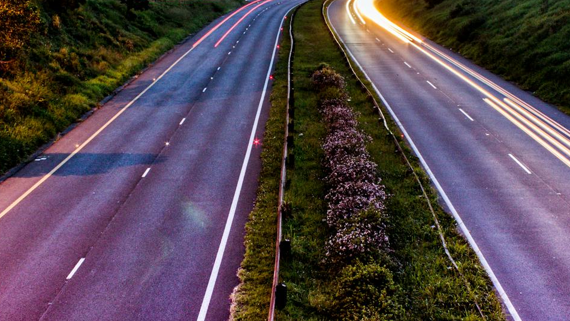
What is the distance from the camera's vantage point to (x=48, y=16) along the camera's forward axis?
152 feet

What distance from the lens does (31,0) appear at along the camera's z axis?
4279cm

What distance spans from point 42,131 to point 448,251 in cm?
2092

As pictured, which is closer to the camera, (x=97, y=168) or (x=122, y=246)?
(x=122, y=246)

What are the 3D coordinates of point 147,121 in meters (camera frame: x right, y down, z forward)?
(-7.55, -2.15, 34.85)

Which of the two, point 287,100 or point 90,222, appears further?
point 287,100

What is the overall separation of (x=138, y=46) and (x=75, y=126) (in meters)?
23.8

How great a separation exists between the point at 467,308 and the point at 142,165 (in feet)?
52.1

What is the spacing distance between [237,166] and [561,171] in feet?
44.1

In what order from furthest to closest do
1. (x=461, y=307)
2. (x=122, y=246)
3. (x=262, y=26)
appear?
(x=262, y=26)
(x=122, y=246)
(x=461, y=307)

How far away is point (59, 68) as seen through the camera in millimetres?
40036

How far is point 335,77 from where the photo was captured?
1627 inches

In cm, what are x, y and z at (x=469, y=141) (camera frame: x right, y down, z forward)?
(890, -96, 3140)

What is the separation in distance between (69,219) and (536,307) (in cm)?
1468

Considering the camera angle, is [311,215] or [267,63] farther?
[267,63]

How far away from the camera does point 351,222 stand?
64.9 feet

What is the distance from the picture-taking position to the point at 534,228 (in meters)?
21.5

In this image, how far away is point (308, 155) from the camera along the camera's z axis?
92.5 ft

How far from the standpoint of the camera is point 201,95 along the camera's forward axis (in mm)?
41560

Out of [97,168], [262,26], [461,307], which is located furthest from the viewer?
[262,26]

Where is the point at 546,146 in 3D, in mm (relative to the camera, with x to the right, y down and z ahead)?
(12259, -710, 30682)

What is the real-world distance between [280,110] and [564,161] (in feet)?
50.1

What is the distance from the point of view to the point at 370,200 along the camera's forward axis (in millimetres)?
21247
